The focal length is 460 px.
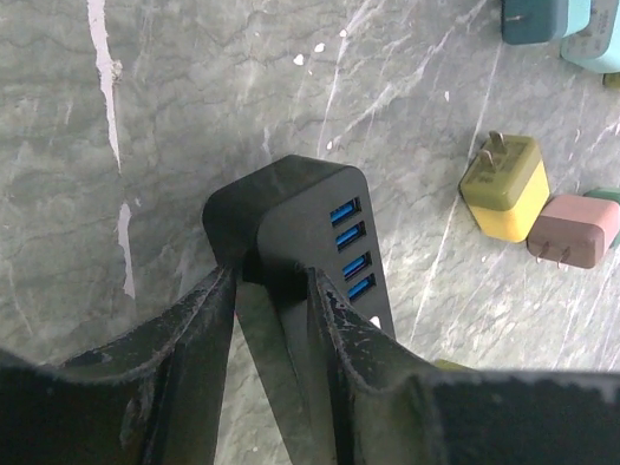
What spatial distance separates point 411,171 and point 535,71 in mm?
121

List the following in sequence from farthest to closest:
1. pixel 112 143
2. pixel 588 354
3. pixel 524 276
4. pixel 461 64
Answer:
pixel 588 354, pixel 524 276, pixel 461 64, pixel 112 143

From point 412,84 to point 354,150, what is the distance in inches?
1.77

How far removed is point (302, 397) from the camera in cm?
16.3

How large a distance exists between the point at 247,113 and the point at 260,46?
23 millimetres

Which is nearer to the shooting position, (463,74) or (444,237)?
(463,74)

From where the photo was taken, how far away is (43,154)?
11.9 centimetres

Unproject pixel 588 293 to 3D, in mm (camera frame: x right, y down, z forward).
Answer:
(248, 54, 423)

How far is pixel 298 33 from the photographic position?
0.535ft

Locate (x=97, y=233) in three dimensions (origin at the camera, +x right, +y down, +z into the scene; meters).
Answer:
(-0.063, 0.000, 0.133)

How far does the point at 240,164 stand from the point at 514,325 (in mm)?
259

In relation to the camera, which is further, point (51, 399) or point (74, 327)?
point (74, 327)

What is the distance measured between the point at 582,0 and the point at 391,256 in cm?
16.5

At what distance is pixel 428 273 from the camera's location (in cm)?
25.0

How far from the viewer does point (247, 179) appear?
156 millimetres

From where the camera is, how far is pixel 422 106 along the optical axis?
21.6 centimetres

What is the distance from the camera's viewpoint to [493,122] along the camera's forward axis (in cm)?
25.9

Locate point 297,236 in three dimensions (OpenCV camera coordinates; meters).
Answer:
(-0.004, 0.001, 0.142)

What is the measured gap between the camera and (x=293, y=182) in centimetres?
14.7

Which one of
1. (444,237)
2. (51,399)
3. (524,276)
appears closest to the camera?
(51,399)

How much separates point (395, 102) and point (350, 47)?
3.5 centimetres

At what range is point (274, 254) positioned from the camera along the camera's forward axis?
13.7 cm

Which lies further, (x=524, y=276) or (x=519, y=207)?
(x=524, y=276)
